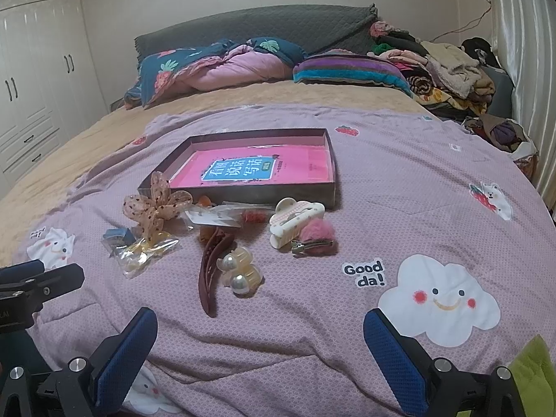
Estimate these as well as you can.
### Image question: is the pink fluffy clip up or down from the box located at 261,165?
down

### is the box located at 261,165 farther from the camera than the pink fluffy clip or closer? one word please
farther

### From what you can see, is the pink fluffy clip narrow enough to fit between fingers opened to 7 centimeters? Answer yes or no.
yes

